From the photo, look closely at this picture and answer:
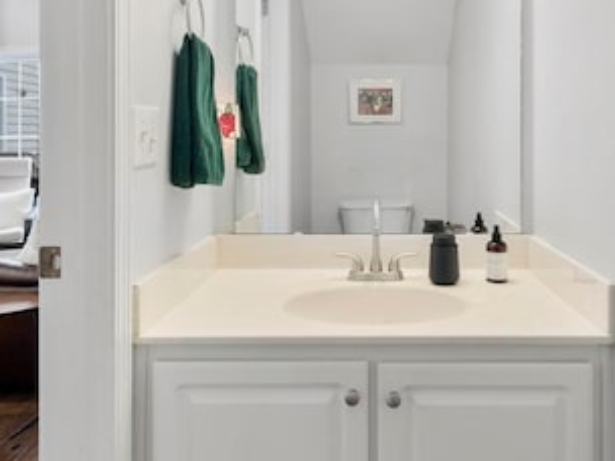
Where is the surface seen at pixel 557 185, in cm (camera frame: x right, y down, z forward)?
(62, -11, 169)

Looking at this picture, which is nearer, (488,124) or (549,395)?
(549,395)

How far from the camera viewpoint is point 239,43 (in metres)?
2.06

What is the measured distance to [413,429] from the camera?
4.42 feet

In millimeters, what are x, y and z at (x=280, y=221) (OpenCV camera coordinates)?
(-76, -29, 2112)

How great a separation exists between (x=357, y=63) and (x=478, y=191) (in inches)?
20.9

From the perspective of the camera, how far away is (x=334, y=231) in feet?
6.93

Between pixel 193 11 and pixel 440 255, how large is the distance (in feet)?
2.92

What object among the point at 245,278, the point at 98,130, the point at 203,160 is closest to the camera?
the point at 98,130

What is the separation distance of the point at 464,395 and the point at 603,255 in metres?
0.39

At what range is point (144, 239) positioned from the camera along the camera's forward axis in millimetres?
1444

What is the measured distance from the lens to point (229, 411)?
4.52 ft

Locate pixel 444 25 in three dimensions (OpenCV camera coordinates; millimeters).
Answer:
(413, -619, 2058)

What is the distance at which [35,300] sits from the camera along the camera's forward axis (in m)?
3.05

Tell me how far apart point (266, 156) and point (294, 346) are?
0.87 m

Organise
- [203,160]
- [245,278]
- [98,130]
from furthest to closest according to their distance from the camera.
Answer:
[245,278] → [203,160] → [98,130]

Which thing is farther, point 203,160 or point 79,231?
point 203,160

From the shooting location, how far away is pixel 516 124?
195 cm

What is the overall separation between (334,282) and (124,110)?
82 centimetres

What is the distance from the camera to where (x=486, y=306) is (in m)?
1.58

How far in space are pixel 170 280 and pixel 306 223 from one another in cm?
63

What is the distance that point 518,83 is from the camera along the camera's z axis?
1934 millimetres

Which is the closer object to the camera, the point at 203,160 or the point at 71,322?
the point at 71,322
